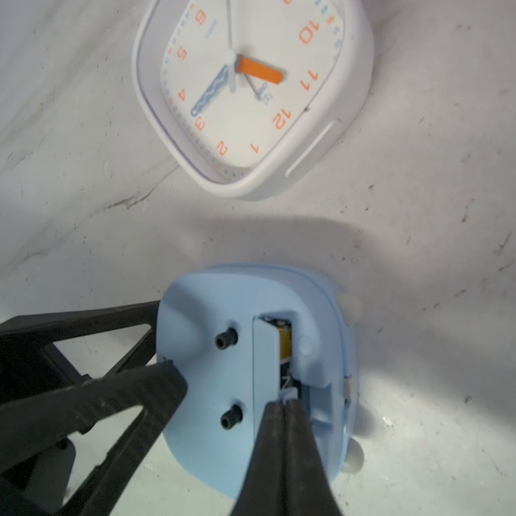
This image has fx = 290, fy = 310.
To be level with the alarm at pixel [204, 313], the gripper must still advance 3.6 centimetres.
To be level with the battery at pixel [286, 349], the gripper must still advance 1.7 centimetres.
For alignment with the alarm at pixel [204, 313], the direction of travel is left.
